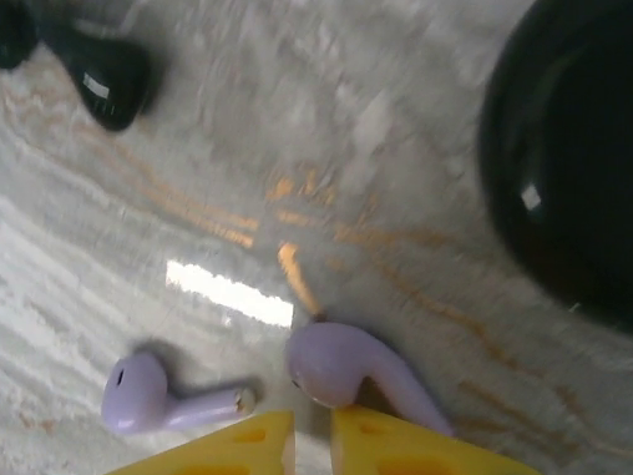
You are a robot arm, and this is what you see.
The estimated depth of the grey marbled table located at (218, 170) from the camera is 9.0 cm.
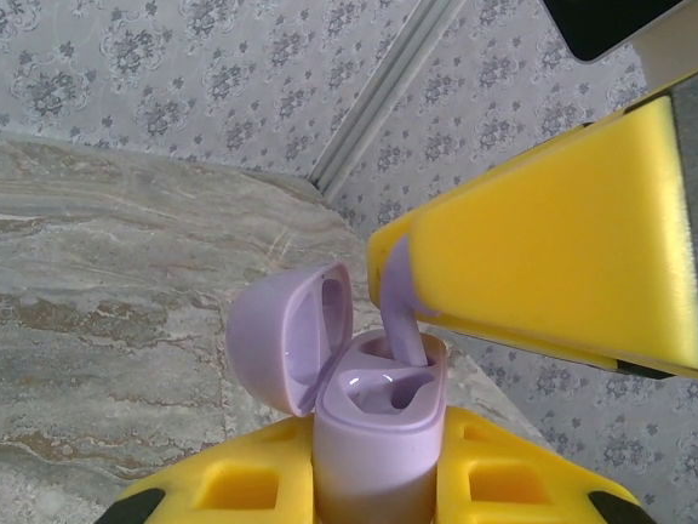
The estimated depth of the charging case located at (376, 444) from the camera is 6.6 cm.
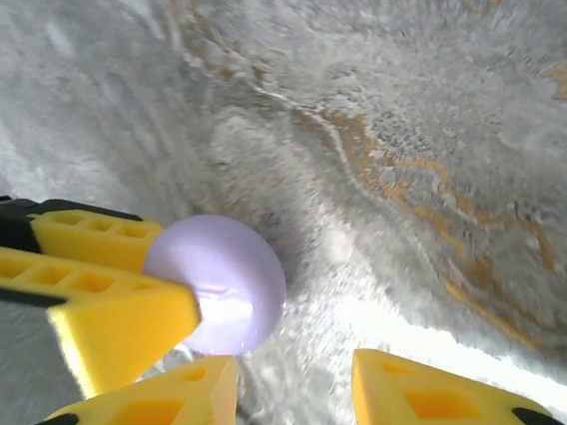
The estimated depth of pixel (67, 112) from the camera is 23.4 cm.
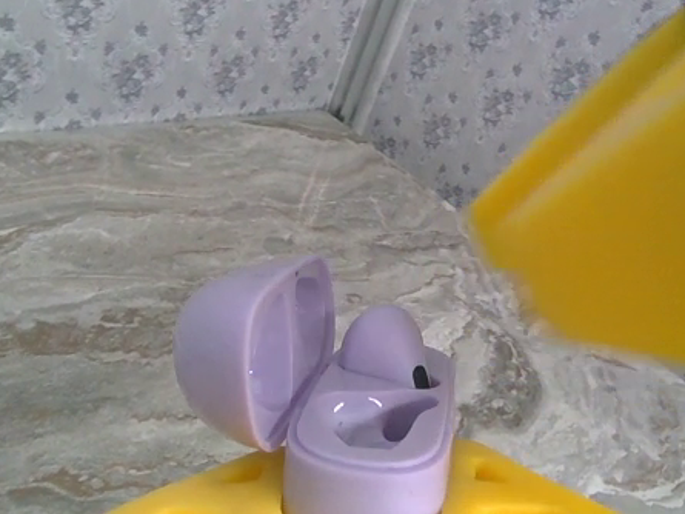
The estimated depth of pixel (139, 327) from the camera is 37.7 cm.
